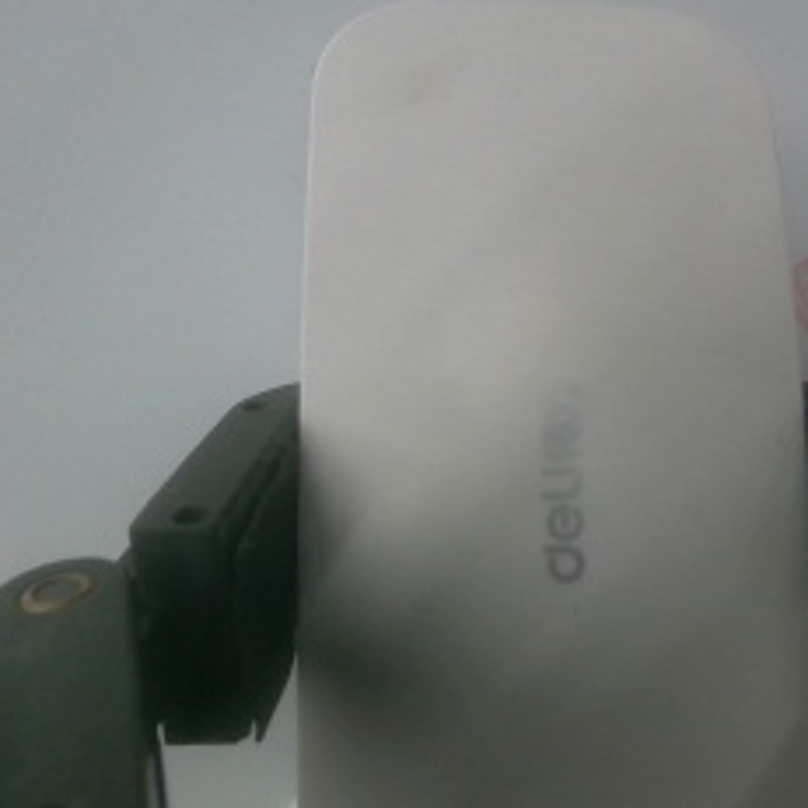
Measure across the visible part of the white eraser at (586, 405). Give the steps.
Real size ~ 5.9 cm
Endpoints: (302, 405), (799, 405)
Size in the image = 799 - 302 = 497 px
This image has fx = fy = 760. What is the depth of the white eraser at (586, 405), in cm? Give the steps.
Distance = focal length * real size / size in the image = 760 * 5.9 / 497 = 9.0 cm
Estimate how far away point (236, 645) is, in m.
0.070
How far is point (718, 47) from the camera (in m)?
0.096
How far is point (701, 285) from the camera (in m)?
0.091
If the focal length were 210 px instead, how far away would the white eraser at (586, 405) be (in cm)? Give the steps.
Distance = focal length * real size / size in the image = 210 * 5.9 / 497 = 2.5 cm
